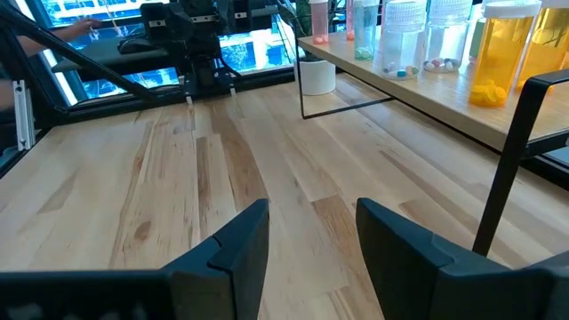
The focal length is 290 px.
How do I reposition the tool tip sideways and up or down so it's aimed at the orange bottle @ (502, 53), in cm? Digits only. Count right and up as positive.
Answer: (12.0, 5.6)
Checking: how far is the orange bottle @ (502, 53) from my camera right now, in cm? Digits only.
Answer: 17.5
